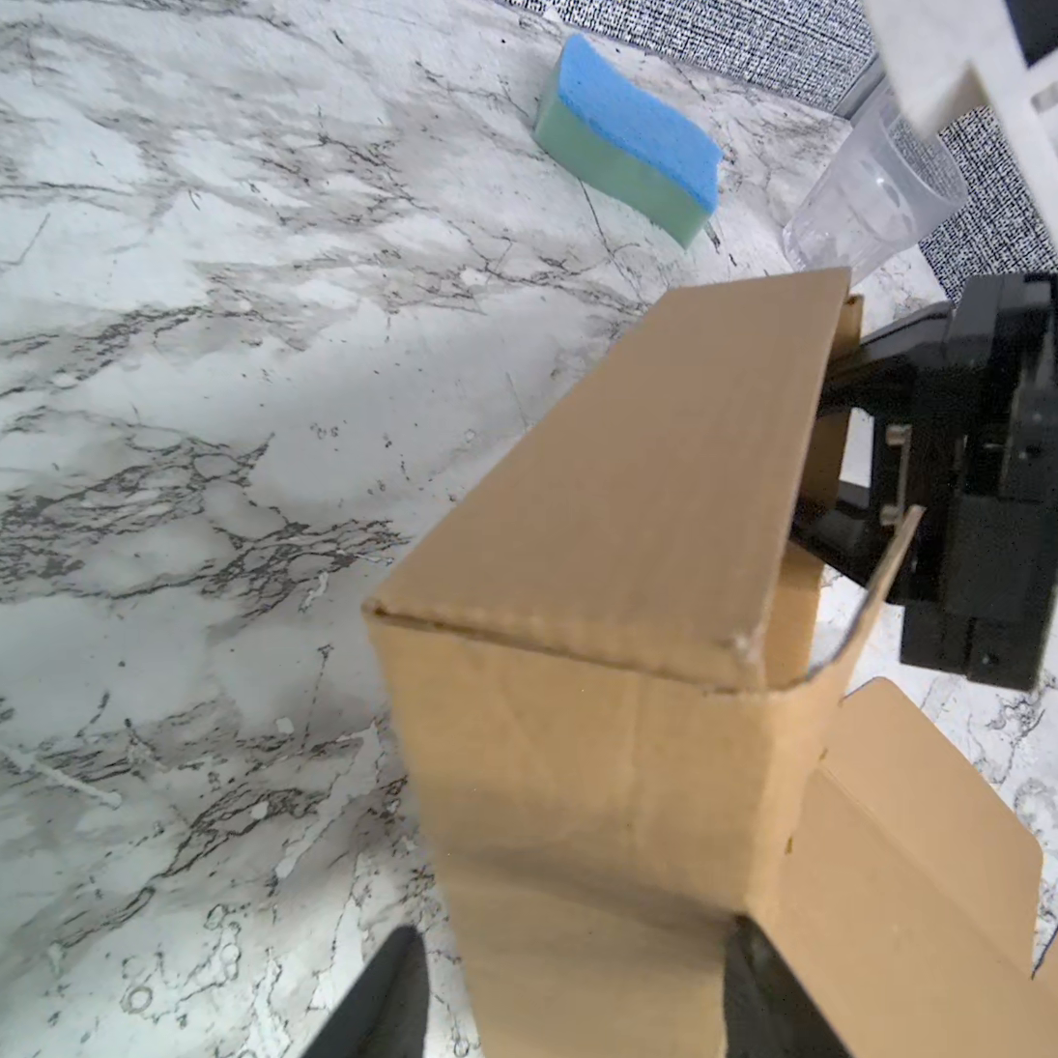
Which way should the wrist shift in the image, left or right, to go from hovering above the sponge to hovering above the cup?
right
If the cup were nudged away from the picture's centre line, which way would it travel, left or right?
right
